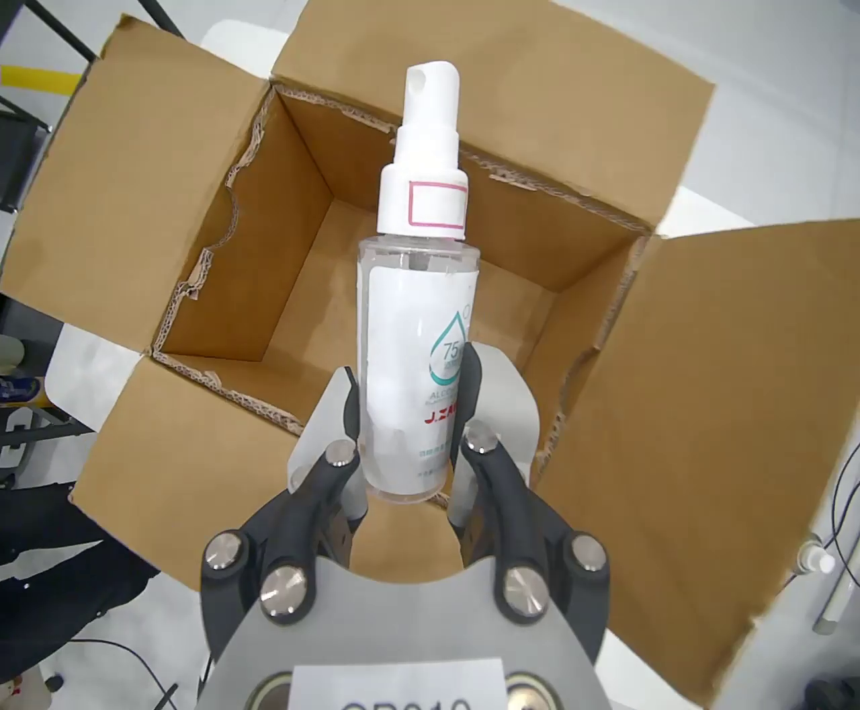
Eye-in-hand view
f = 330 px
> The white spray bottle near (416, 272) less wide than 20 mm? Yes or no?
no
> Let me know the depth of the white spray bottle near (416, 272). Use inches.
about 3.5 in
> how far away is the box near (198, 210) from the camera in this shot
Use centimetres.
about 23.4 cm
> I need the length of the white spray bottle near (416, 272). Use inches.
about 5.4 in
